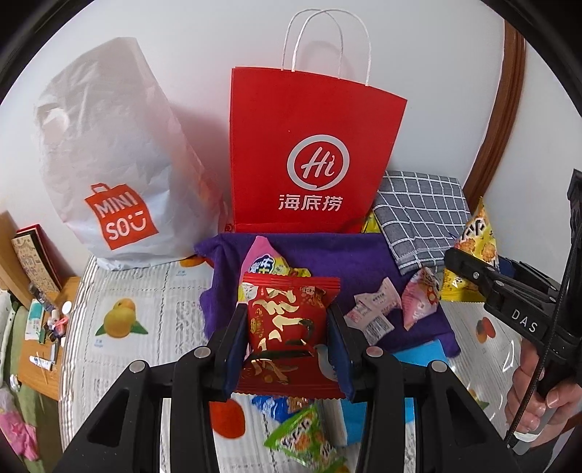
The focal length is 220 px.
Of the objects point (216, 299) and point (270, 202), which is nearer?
point (216, 299)

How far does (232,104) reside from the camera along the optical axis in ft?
0.647

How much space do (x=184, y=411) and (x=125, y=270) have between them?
34.7 cm

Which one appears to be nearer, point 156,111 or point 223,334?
point 223,334

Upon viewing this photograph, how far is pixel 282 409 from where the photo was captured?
0.187m

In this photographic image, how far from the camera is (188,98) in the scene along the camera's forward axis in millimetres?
271

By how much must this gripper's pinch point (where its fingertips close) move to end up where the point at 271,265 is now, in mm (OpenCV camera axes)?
(-17, -20, 128)

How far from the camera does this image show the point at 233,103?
0.196 metres

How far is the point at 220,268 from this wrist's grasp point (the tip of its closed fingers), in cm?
18.4

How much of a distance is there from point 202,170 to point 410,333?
1.276ft

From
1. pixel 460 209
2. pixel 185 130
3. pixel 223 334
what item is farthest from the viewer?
pixel 460 209

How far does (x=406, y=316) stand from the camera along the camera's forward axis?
0.283m

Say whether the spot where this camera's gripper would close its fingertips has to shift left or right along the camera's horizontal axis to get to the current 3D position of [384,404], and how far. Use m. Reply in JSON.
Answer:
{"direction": "right", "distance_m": 0.029}

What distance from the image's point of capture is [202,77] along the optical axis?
0.825 ft

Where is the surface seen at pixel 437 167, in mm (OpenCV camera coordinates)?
(397, -227, 463)

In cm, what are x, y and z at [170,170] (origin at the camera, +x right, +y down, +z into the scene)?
(-12.9, -9.1, 21.2)

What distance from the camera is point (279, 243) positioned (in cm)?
34.7

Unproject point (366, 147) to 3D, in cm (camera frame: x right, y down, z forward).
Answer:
(10.7, -14.2, 26.4)

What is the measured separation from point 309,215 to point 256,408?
0.907 feet

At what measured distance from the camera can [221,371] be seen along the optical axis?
68mm

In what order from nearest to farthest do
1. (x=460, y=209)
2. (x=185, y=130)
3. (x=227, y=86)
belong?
(x=227, y=86)
(x=185, y=130)
(x=460, y=209)

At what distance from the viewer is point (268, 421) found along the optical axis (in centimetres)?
19.6

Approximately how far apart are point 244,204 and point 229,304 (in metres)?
0.138

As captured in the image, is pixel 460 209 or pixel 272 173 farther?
pixel 460 209

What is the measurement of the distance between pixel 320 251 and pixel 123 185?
0.303m

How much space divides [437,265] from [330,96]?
32.9cm

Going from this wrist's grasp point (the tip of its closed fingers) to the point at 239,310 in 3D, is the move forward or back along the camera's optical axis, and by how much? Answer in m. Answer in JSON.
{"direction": "back", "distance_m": 0.023}
